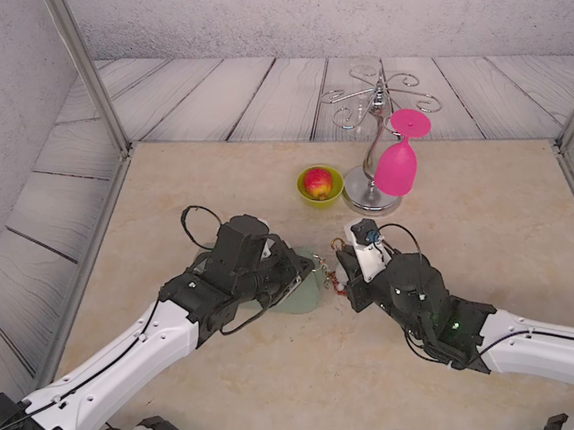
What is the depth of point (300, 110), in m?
1.19
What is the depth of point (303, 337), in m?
0.90
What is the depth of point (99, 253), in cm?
103.3
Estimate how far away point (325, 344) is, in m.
0.89
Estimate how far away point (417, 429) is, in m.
0.80
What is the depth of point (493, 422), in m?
0.80
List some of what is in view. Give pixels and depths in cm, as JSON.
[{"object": "pink plastic wine glass", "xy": [397, 165], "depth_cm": 91.1}, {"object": "silver metal glass rack", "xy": [378, 90], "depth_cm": 90.6}]
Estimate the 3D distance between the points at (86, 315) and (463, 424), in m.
0.74
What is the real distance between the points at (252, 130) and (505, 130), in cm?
67.5
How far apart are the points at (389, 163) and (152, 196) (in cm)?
58.9
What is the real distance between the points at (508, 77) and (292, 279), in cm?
75.9
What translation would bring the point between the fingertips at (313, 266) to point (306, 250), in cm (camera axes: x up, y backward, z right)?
2.7, -0.5, -1.1
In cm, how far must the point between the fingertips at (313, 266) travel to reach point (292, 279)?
10.7
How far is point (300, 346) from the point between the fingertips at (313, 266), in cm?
19.3
